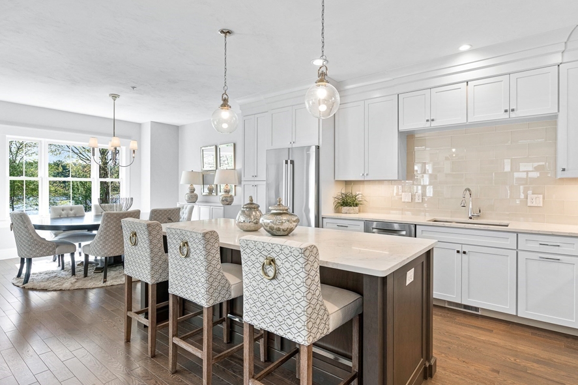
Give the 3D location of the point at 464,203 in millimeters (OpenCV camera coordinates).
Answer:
(2021, 126, 3622)

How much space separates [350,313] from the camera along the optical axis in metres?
1.76

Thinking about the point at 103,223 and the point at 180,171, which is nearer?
the point at 103,223

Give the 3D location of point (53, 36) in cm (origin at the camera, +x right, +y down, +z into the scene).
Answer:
(-217, -144, 310)

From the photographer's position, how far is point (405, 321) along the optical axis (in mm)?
1842

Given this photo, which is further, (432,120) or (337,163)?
(337,163)

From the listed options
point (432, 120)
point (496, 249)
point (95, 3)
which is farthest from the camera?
point (432, 120)

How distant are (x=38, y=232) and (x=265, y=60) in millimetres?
5181

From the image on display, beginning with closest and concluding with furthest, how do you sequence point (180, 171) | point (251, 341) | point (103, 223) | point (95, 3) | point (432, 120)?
point (251, 341) < point (95, 3) < point (432, 120) < point (103, 223) < point (180, 171)

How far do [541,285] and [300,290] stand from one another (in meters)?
2.57

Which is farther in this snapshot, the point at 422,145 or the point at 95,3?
the point at 422,145

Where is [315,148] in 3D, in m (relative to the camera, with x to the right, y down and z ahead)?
(0.36, -0.58, 4.19)

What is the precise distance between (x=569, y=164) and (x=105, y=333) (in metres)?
4.39

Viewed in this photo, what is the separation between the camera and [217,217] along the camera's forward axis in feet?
20.0

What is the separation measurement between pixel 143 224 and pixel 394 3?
2503 millimetres

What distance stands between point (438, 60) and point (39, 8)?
11.9 ft

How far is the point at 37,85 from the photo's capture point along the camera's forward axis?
466 centimetres

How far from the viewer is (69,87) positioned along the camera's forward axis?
4755mm

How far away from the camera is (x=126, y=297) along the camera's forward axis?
2748 mm

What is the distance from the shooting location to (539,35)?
2.75 metres

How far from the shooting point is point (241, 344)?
2071mm

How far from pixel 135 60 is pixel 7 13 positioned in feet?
3.64

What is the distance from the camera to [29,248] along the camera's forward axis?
14.3 ft
